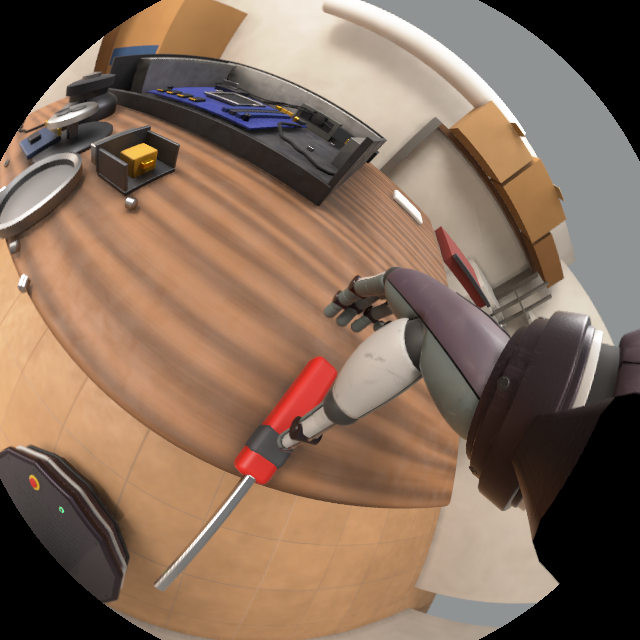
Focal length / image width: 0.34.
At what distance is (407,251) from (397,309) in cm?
53.8

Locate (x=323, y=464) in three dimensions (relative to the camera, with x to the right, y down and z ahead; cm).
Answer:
(0.4, 15.1, 19.0)

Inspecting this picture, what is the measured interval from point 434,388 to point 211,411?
17.3 cm

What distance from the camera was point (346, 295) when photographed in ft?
0.623

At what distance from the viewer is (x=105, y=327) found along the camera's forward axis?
126mm

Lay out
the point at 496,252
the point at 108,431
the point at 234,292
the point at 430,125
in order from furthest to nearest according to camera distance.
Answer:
the point at 496,252, the point at 430,125, the point at 108,431, the point at 234,292

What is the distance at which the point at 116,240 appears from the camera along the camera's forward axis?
0.153 metres

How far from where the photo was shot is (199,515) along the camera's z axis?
19.29 inches

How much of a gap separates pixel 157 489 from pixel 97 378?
31.43 inches

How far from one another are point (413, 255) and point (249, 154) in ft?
1.653

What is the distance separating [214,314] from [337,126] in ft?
2.871

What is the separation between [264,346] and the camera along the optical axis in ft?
0.703

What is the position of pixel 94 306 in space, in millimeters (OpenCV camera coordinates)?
(-214, -13, 123)

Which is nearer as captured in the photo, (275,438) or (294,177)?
(275,438)

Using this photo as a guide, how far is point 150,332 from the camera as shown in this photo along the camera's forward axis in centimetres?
15.3

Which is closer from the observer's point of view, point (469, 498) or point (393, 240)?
point (393, 240)

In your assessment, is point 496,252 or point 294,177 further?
point 496,252

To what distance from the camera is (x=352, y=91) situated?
3.196 ft

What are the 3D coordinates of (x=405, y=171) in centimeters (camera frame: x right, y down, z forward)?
(70.9, -123.1, 139.0)

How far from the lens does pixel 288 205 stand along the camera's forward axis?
0.341 metres

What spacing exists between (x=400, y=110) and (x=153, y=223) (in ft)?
6.161

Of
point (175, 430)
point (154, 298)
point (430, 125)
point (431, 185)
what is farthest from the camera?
point (431, 185)

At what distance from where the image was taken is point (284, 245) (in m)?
0.292
